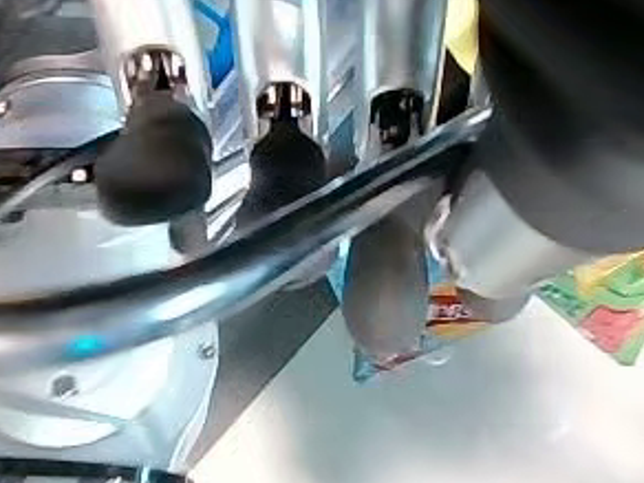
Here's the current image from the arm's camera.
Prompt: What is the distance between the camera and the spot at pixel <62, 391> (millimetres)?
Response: 183

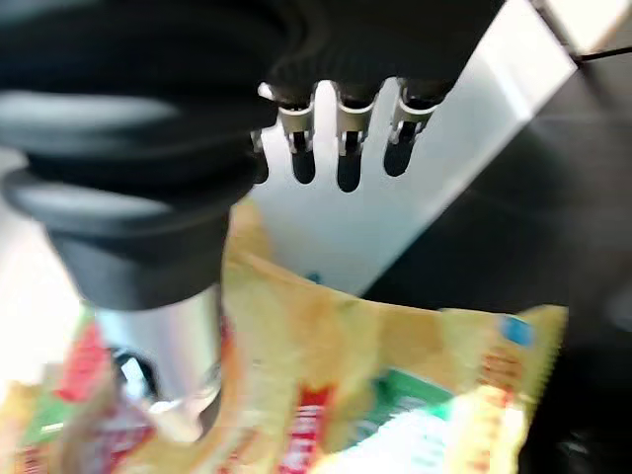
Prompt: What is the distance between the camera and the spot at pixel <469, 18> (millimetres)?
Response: 66

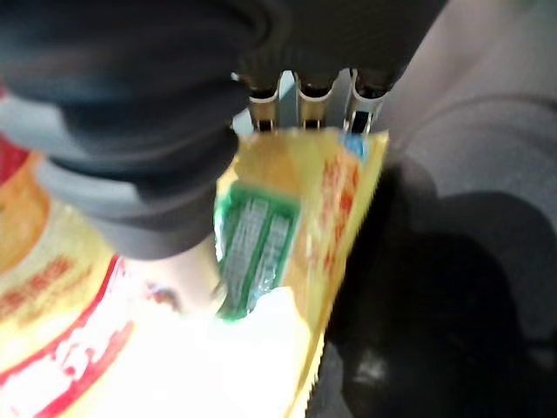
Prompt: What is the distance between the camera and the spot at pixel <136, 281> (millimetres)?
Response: 135

